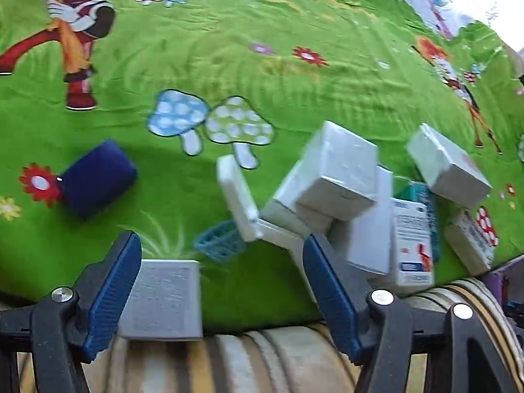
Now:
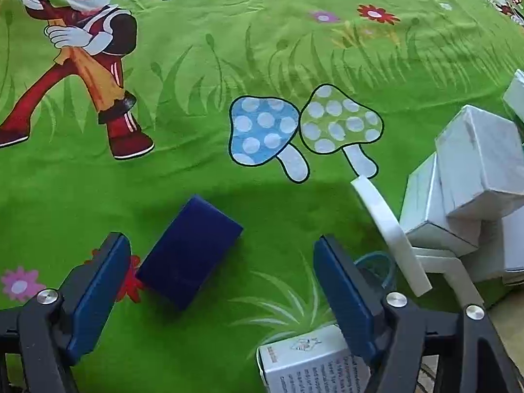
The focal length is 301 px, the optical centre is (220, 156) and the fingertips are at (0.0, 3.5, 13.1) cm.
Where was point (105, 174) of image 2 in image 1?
[56, 115]
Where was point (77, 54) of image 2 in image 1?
[64, 27]
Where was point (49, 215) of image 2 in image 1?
[9, 130]
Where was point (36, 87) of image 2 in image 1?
[27, 41]
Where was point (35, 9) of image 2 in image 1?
out of view
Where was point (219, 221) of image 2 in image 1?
[120, 160]
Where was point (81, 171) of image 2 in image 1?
[40, 109]
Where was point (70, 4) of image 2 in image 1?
out of view
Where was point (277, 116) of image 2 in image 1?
[191, 108]
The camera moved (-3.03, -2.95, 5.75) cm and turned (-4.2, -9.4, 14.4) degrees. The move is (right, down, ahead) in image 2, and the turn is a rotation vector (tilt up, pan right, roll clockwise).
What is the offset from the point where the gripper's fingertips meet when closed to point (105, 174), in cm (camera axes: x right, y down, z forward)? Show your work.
In image 1: (56, 115)
Lens distortion: large, but it mostly cancels out here
Corrected for the turn = (56, 115) rotated by (4.2, 9.4, -14.4) degrees = (107, 130)
Parallax in y = 130 - 174 = -44 px
Pixels from centre = 130 - 156 = -26 px
Depth = (focal length × move down - pixels from centre × move ahead) / parallax = (301 × (-2.95) - (-26) × 5.75) / (-44) = (-887.95 - (-149.5)) / (-44) = -738.45 / (-44) = 16.8 cm
Right of the camera ≈ -6.8 cm
Down from the camera ≈ 1.0 cm
From the fingertips = (right, down, depth) - fingertips = (-6.8, 1.0, 16.8) - (0.0, 3.5, 13.1) = (-6.8, -2.5, 3.7) cm
Between the fingers? no
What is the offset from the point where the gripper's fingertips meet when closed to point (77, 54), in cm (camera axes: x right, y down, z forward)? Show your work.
In image 1: (64, 27)
Lens distortion: too large to triangulate
Estimated depth ≈ 20.9 cm
Right of the camera ≈ -11.2 cm
Down from the camera ≈ -8.0 cm
From the fingertips = (right, down, depth) - fingertips = (-11.2, -8.0, 20.9) - (0.0, 3.5, 13.1) = (-11.2, -11.5, 7.8) cm
Between the fingers? no
